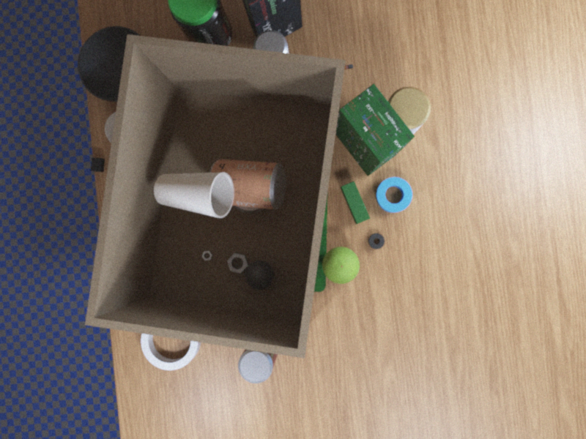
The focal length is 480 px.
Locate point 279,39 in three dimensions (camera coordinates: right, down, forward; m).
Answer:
(-0.021, -0.275, 0.738)

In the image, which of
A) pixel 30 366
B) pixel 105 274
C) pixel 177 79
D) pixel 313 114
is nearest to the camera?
pixel 105 274

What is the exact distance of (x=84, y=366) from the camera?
1798 mm

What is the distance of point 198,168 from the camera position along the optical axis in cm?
87.2

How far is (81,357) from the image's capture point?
1.799 m

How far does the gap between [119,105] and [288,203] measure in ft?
1.081

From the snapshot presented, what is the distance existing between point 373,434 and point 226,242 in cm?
42.5

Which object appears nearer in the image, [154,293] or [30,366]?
[154,293]

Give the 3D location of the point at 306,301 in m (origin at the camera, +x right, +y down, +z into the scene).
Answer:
(0.018, 0.108, 0.640)

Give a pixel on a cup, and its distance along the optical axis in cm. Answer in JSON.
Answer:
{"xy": [196, 192], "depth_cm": 70.2}

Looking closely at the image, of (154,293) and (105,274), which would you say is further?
(154,293)

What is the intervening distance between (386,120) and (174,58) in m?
0.319

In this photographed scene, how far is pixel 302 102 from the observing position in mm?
851

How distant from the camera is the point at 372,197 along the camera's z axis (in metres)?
0.858

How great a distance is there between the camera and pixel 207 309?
828 mm

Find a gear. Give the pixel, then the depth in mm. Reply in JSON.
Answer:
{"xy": [373, 238], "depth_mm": 846}

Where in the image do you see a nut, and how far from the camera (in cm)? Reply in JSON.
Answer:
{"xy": [231, 264], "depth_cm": 84.9}

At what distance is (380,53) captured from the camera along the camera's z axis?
86.3cm

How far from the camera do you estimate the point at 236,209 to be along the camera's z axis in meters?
0.867

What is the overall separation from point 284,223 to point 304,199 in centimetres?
5.6
